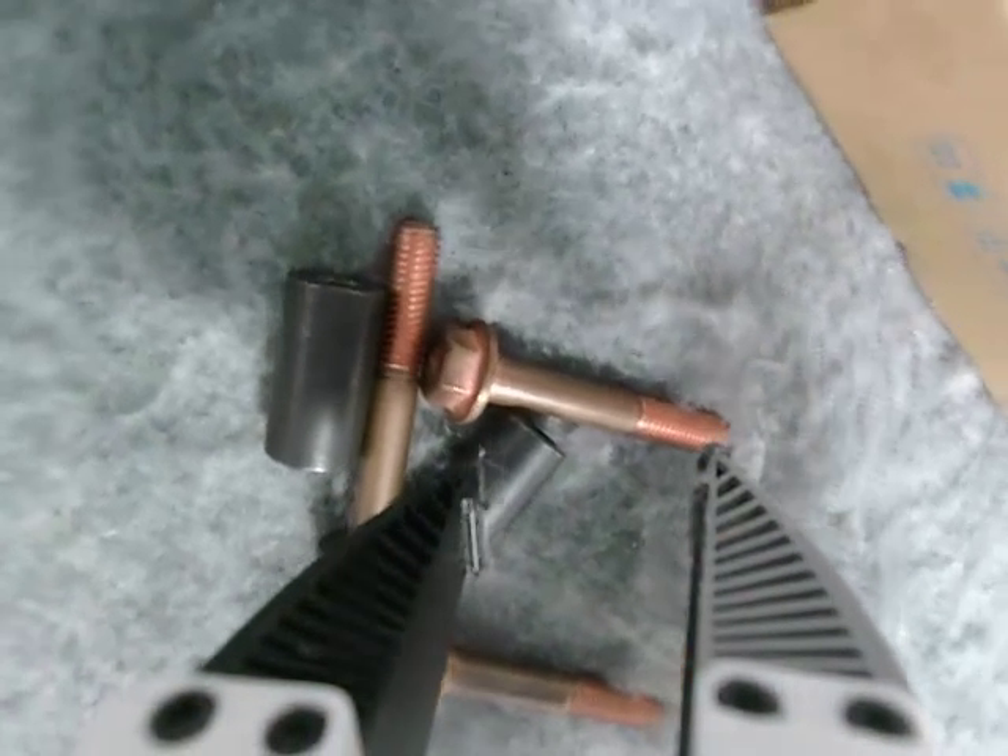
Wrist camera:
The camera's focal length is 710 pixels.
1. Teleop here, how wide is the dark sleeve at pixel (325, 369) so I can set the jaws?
Roughly 17 mm.
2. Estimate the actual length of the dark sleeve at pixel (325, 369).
Roughly 36 mm.
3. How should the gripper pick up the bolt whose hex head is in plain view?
Grasp it across the smooth shank.
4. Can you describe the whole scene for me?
Several copper-coloured bolts and dark grey cylinders lie on a mottled grey-green surface. Two ribbed gripper fingers reach in from the bottom of the view, partly covering some of the parts. A piece of brown cardboard with blue marks is at the upper right.
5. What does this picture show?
It shows a gripper's two fingers over some loose copper-coloured bolts and dark cylinders on a mottled grey surface.
